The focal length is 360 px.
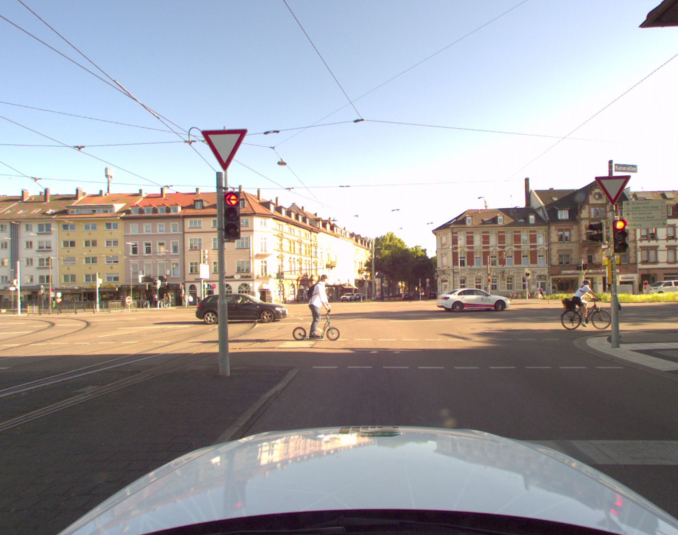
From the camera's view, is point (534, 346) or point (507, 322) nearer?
point (534, 346)

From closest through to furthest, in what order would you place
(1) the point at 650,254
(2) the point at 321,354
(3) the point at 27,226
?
(2) the point at 321,354, (1) the point at 650,254, (3) the point at 27,226

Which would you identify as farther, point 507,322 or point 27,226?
point 27,226

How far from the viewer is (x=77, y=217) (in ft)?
201

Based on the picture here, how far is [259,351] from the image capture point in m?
8.62

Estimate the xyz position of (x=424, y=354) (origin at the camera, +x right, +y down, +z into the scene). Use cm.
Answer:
(200, 199, 816)

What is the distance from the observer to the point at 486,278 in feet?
183

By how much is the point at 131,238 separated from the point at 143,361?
61041mm

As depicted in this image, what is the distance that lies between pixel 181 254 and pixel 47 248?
23.9m

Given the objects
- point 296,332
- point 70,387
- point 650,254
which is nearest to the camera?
point 70,387

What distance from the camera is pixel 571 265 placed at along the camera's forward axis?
180 ft

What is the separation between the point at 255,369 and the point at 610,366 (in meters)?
6.72

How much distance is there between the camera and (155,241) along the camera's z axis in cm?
6099

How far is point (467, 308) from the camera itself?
853 inches

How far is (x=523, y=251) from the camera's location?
55544 mm

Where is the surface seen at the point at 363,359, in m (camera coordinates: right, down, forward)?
(0.55, 1.93, 7.52)

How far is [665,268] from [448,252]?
33754 millimetres

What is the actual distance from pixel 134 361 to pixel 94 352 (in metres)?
2.32

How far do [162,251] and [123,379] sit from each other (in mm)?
65597

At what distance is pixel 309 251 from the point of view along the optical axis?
74.3 metres

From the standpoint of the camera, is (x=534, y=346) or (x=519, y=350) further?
(x=534, y=346)

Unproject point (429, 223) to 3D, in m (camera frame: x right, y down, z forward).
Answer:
(5.69, -2.71, 22.48)

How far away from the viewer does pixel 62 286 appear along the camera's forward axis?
61806 millimetres
